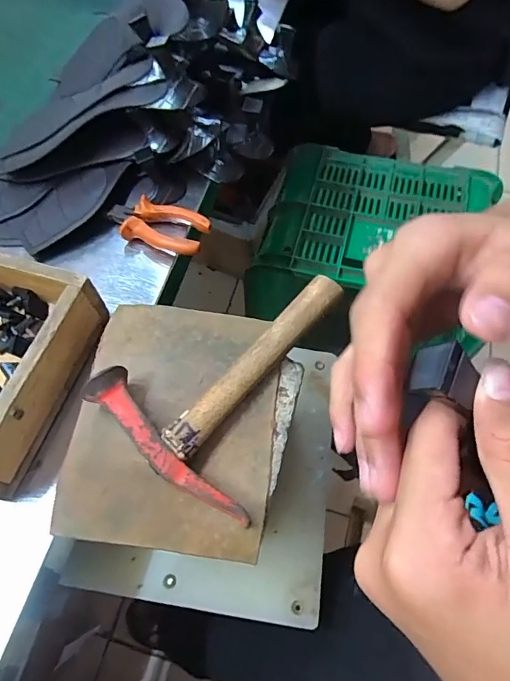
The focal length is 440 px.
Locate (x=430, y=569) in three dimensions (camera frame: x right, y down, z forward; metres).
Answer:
(0.051, 0.067, 0.128)

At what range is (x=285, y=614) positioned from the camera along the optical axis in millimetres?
406

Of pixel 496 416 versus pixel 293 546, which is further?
pixel 293 546

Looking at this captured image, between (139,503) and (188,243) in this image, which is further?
(188,243)

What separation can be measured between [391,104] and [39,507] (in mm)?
880

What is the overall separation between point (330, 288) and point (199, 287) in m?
1.02

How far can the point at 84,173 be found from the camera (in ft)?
1.55

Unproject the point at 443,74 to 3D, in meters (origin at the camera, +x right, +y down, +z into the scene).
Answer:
(0.318, -0.448, 0.734)

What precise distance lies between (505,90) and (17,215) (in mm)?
825

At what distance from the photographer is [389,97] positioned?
2.705ft

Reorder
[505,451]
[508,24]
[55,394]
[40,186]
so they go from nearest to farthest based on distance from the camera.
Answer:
[505,451] → [55,394] → [40,186] → [508,24]

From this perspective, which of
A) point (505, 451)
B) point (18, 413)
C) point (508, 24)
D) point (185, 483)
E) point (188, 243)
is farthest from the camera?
point (508, 24)

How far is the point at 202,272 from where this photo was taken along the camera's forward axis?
54.39 inches

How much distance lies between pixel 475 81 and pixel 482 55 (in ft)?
0.22

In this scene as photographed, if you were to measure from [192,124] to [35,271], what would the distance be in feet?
0.73

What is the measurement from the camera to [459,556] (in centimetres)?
13.0

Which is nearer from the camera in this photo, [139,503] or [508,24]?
[139,503]

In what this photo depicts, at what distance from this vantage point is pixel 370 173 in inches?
31.53

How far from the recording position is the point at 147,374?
0.35 meters

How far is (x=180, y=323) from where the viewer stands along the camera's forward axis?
0.37 meters

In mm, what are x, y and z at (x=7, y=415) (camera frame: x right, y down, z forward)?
(-178, 54, 314)

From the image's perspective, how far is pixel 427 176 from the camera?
79.5 centimetres

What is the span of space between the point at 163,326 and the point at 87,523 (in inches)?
6.29
